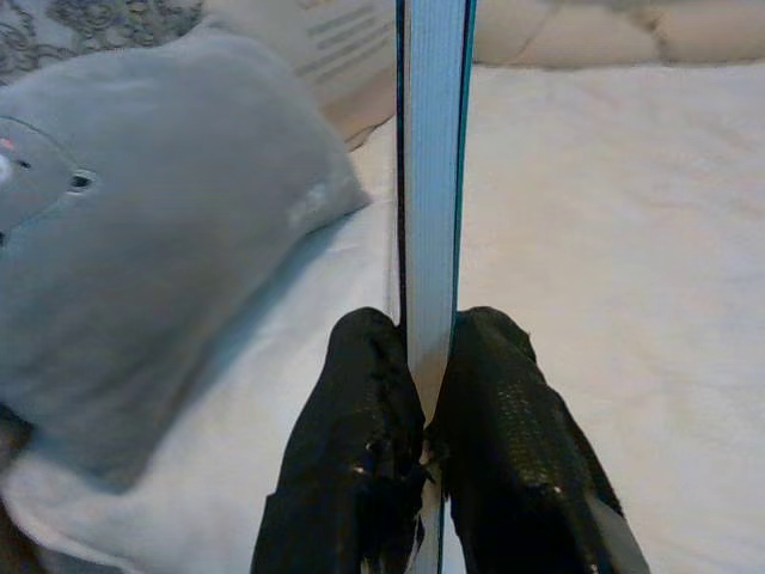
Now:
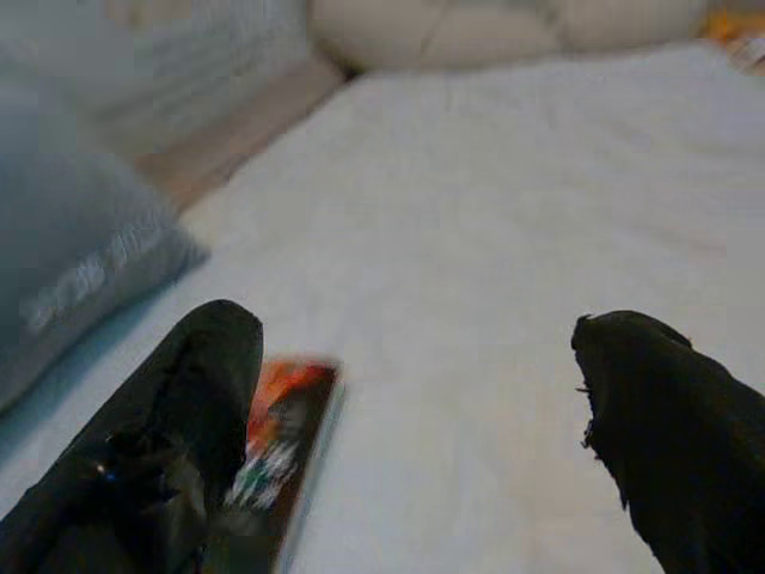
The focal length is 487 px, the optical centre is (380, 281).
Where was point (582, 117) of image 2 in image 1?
[680, 118]
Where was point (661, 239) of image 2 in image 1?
[759, 217]
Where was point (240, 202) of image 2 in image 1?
[383, 162]
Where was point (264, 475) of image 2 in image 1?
hidden
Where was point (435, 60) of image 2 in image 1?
[535, 58]
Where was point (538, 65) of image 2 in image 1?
[632, 70]
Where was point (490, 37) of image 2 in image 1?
[589, 41]
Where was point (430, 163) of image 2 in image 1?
[546, 145]
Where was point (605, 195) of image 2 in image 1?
[706, 181]
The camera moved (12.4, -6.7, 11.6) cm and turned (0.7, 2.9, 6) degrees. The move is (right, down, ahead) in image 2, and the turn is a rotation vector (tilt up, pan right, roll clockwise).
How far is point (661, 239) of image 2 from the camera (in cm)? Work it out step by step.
In image 1: (759, 217)
Lens distortion: small
Without the rotation = (759, 217) rotated by (-0.7, -2.9, -6) degrees = (712, 189)
Parallax in x = 712 - 661 = 51 px
Pixels from centre = 712 - 380 = 332 px
Depth = (focal length * move right - pixels from centre * move ahead) / parallax = (487 * 12.4 - 332 * 11.6) / 51 = (6038.8 - 3851.2) / 51 = 2187.6 / 51 = 42.9 cm
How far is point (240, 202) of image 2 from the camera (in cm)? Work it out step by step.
In image 1: (383, 162)
Lens distortion: small
Without the rotation = (383, 162) rotated by (-0.7, -2.9, -6) degrees = (346, 170)
Parallax in x = 346 - 240 = 106 px
Pixels from centre = 346 - 380 = -34 px
Depth = (focal length * move right - pixels from centre * move ahead) / parallax = (487 * 12.4 - (-34) * 11.6) / 106 = (6038.8 - (-394.4)) / 106 = 6433.2 / 106 = 60.7 cm
